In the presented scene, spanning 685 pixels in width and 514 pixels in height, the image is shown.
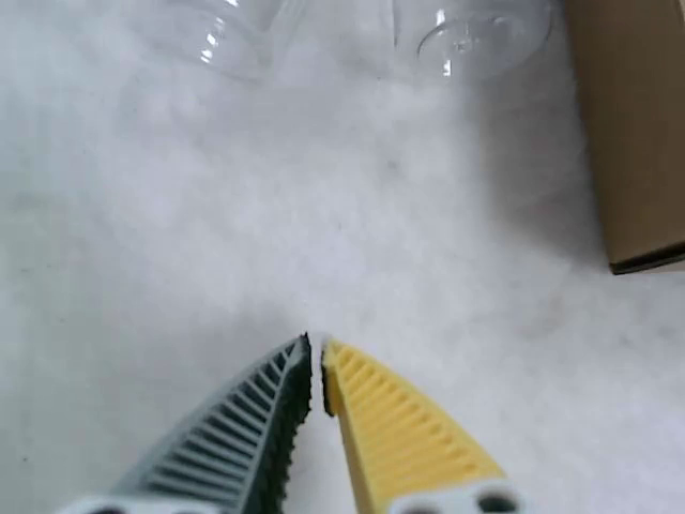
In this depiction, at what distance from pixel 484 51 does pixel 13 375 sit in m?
0.21

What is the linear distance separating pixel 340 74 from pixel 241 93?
3.9 centimetres

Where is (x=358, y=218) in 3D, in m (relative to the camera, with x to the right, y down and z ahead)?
(0.005, -0.014, 0.171)

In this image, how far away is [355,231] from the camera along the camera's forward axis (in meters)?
0.17

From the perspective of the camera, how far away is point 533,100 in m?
0.17

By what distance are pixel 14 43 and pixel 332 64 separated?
0.13 m

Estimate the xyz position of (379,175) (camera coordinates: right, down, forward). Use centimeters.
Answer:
(1.2, -3.0, 17.3)

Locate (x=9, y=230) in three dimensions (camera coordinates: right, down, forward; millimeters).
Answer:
(-127, -10, 184)

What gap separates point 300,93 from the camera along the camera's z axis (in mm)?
180

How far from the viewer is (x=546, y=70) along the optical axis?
174mm

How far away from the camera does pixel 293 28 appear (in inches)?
7.17

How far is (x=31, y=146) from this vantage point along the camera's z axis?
0.19 metres

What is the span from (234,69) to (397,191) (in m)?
0.08

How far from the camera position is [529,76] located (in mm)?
173

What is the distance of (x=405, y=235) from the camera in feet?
0.55

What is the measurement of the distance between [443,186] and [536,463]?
96mm

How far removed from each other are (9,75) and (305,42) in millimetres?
122

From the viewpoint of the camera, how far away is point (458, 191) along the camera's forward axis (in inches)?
6.72
